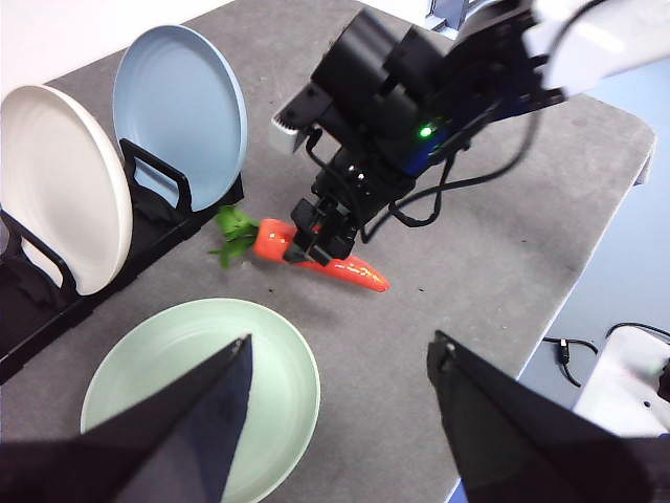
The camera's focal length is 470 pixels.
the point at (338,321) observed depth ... 50.6 cm
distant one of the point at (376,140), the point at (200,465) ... the point at (376,140)
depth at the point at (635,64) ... 29.0 cm
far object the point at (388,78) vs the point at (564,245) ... the point at (564,245)
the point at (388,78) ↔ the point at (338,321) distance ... 26.9 cm
